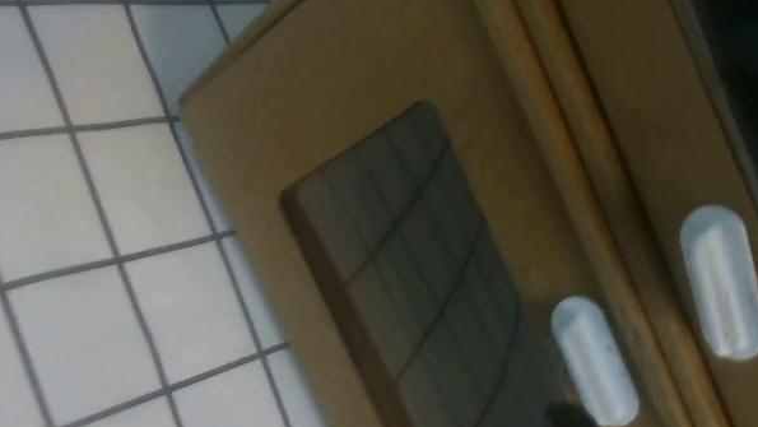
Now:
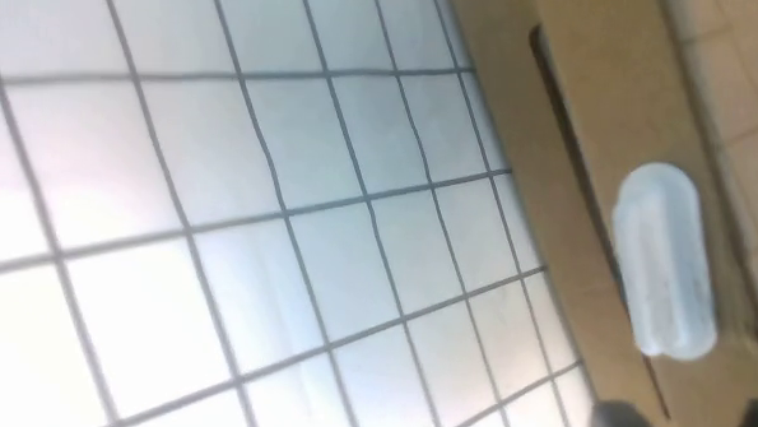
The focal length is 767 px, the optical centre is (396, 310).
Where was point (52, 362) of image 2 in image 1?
out of view
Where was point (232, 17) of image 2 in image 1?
out of view
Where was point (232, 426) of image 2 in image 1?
out of view
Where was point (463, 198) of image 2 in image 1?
[220, 389]
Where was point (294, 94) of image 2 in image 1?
out of view
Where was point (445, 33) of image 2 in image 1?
[201, 191]
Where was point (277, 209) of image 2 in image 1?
out of view
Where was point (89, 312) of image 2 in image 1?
out of view
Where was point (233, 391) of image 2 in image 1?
out of view
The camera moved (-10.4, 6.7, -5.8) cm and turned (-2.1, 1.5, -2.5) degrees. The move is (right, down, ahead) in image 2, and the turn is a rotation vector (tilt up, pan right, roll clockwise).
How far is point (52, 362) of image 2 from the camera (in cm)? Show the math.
Same point in image 1: out of view, so can't triangulate
Estimated depth ≈ 21.6 cm
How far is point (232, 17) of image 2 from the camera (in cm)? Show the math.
Same point in image 1: out of view, so can't triangulate
Estimated depth ≈ 28.3 cm
